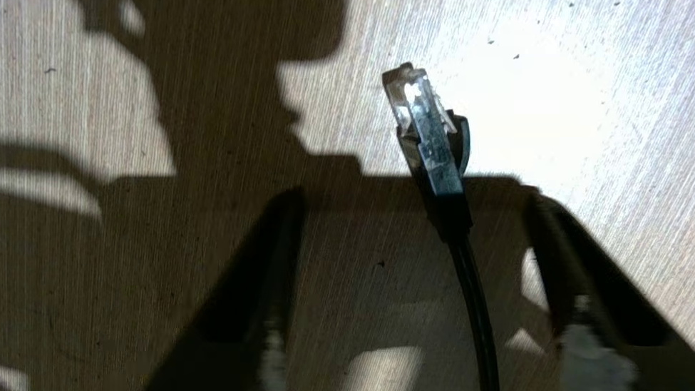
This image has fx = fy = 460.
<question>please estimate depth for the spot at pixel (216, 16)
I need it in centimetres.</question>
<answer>The camera is 12.0 centimetres from the spot at pixel (216, 16).</answer>
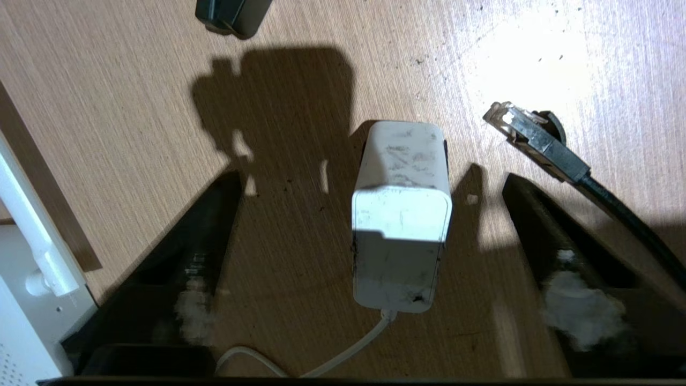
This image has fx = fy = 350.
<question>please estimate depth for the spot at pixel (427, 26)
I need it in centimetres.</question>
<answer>The camera is 14.3 centimetres from the spot at pixel (427, 26).</answer>
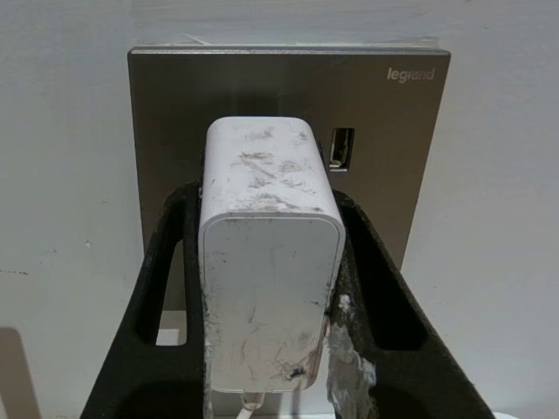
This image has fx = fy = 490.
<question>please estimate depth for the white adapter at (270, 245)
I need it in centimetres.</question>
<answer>The camera is 9.8 centimetres from the white adapter at (270, 245).</answer>
